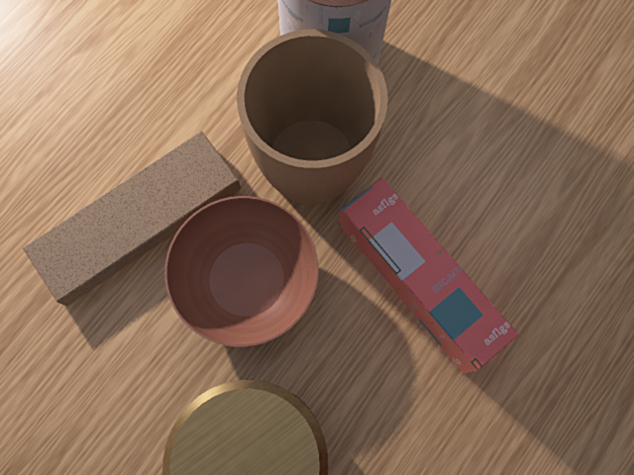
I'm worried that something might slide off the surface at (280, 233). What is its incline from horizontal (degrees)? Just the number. 49
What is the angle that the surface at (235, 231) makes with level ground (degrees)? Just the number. 42
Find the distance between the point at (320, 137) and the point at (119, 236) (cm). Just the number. 14.5
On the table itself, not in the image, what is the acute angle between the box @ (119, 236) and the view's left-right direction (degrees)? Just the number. 36
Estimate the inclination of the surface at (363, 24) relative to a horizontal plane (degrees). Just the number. 90
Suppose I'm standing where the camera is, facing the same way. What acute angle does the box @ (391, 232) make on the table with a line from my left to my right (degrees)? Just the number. 51
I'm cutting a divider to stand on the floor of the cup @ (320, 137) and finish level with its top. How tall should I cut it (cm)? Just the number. 9.2
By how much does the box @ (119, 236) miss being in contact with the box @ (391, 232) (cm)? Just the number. 6.8
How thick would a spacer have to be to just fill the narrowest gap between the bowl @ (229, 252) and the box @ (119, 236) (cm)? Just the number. 1.3
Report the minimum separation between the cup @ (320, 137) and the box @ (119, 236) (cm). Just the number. 1.6
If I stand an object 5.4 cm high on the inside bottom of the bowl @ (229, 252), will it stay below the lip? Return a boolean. False
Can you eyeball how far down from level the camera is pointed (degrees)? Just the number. 76
